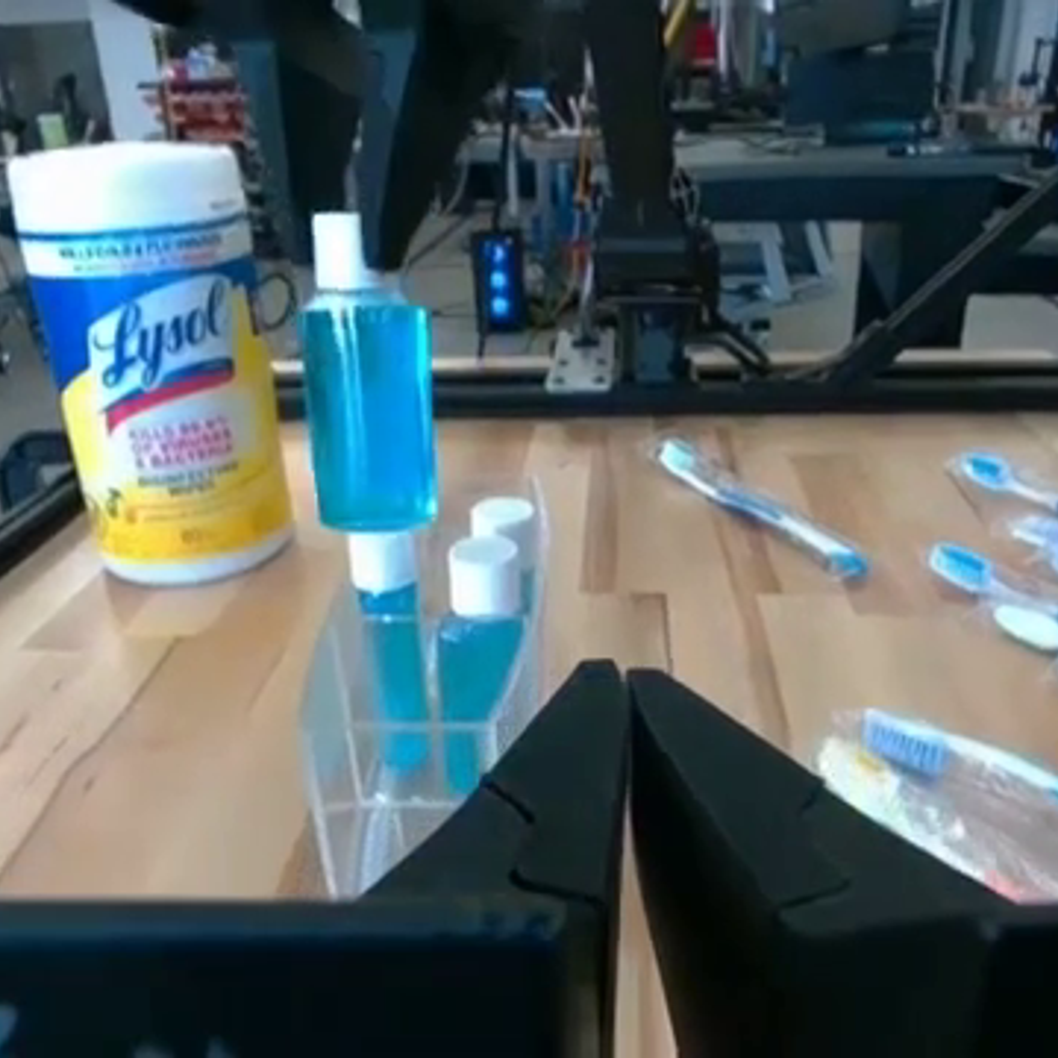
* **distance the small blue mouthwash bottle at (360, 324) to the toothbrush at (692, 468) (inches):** 15
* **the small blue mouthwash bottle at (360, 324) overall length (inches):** 3
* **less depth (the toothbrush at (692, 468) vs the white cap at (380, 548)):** white cap
